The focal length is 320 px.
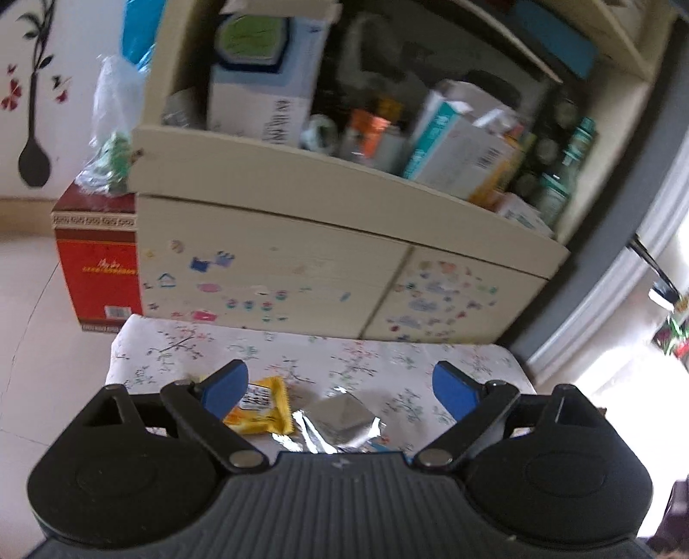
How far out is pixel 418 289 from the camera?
0.367 m

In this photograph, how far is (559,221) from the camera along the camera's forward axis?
389 millimetres

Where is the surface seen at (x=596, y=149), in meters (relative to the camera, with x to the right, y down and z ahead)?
(0.367, -0.199, 0.318)

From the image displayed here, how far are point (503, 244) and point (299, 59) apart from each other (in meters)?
0.297

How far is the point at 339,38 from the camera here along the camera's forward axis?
9.74 inches

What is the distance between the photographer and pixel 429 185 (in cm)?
28.9

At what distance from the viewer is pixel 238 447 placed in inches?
2.51

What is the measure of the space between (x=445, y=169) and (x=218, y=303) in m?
0.262

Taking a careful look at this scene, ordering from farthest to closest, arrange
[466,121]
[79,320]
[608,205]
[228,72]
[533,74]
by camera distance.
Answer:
[79,320] → [608,205] → [533,74] → [466,121] → [228,72]

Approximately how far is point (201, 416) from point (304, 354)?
0.284 m

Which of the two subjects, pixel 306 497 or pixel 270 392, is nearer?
pixel 306 497

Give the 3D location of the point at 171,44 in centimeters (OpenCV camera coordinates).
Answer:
(-12.6, -18.1, 16.1)

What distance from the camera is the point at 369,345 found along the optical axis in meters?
0.401

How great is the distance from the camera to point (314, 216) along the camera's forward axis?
274 millimetres

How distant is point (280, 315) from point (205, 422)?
28.0cm

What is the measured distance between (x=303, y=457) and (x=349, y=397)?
248mm

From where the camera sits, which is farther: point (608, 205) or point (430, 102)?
point (608, 205)

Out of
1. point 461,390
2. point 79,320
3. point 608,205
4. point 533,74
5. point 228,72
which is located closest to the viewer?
point 461,390

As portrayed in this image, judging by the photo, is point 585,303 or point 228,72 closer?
point 228,72

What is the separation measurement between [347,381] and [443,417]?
0.124 meters

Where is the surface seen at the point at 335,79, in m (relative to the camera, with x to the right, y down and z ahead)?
(-0.005, -0.209, 0.271)

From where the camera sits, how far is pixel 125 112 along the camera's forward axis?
35.6cm

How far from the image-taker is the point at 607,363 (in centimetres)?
48.2
